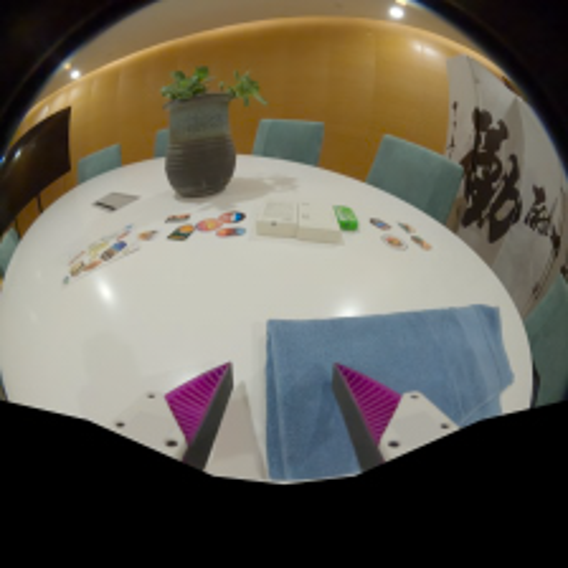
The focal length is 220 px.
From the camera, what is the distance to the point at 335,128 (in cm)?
199.9

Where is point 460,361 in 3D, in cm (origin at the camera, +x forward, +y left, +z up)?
(20.1, -22.5, -10.0)

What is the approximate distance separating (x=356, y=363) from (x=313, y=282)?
0.454 ft

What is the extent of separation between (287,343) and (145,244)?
342 millimetres

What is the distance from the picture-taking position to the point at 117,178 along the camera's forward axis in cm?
89.7

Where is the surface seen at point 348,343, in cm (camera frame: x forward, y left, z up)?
(21.9, -6.7, -6.3)

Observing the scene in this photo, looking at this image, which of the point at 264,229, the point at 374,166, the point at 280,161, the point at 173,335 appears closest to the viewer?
the point at 173,335

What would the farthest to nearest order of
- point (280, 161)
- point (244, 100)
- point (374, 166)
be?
point (374, 166) → point (280, 161) → point (244, 100)

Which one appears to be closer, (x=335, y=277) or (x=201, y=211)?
(x=335, y=277)

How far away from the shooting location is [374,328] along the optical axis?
0.772 feet

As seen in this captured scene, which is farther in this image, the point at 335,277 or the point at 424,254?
the point at 424,254

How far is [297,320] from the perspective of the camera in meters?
0.234

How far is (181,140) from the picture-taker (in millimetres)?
415

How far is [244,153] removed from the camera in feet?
8.285

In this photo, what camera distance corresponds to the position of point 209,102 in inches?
14.39

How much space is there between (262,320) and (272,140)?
145.5 cm

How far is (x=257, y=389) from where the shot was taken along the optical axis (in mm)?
194

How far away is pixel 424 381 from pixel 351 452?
0.374ft

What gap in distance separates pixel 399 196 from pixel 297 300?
3.269 feet

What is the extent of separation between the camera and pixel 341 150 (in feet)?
7.053

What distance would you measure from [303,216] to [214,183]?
0.275m

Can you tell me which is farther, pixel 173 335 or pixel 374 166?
pixel 374 166

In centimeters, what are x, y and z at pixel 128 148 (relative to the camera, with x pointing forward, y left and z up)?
(217.1, 233.9, 201.9)
